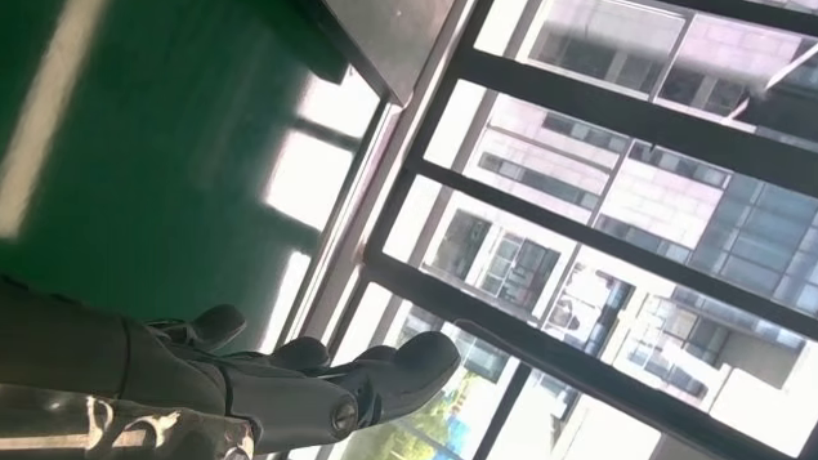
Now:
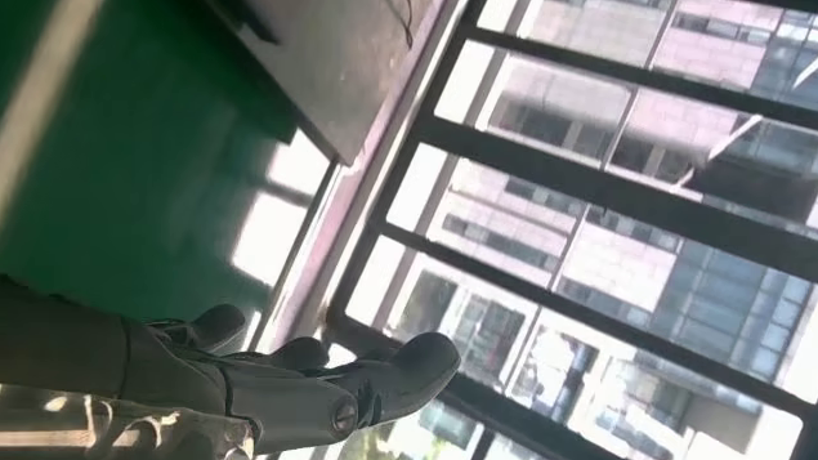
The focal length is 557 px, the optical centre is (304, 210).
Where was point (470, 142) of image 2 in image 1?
[509, 76]
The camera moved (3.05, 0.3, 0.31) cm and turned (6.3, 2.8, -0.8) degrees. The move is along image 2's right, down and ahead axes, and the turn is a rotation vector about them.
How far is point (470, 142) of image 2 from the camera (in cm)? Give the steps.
Match in image 1: (509, 76)
Lens distortion: small
Corrected for the turn = (509, 76) rotated by (-6.3, -2.8, 0.8) degrees = (476, 144)
Parallax in x = 476 - 470 = 6 px, too small to triangulate
Depth by eye: about 243.8 cm
